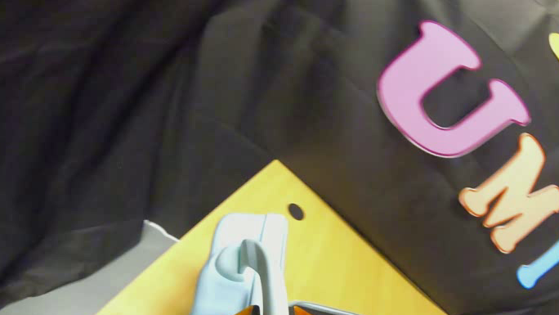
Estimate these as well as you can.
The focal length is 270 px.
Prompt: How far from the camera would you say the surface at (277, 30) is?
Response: 60.0 cm.

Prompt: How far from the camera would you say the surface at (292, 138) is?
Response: 72.5 cm.

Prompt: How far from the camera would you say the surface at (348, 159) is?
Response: 66.6 cm.

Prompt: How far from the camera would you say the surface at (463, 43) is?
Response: 42.5 cm.

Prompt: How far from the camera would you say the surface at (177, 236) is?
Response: 116.3 cm.

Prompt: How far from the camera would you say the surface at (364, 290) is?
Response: 56.2 cm.

